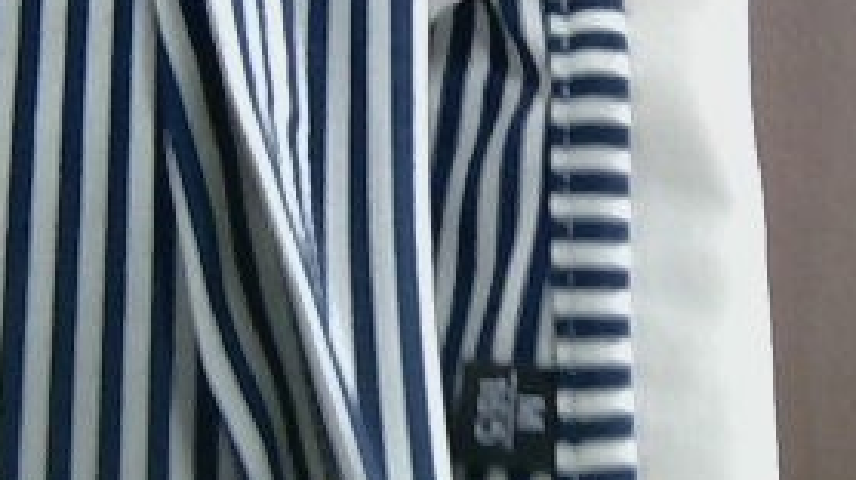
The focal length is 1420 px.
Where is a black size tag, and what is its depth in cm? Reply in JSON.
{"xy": [503, 404], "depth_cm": 19.4}
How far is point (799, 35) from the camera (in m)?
0.217
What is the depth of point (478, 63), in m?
0.205
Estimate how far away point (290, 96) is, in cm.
19.1
